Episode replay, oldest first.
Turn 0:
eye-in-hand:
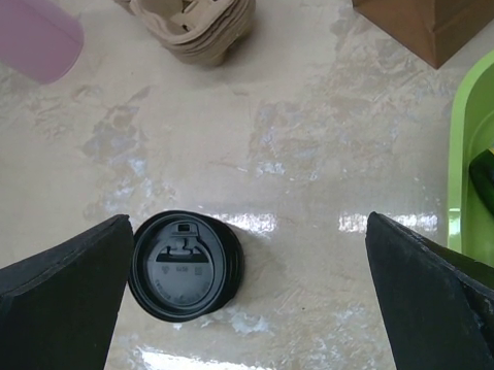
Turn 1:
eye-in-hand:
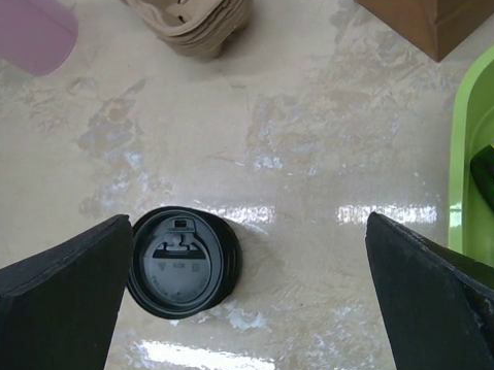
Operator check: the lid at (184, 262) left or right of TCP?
left

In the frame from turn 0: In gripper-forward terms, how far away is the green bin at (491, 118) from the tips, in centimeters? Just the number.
16.2

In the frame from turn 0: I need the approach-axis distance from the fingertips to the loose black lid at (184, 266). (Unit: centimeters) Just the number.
8.1

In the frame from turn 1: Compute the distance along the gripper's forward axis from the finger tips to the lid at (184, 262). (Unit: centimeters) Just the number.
8.1

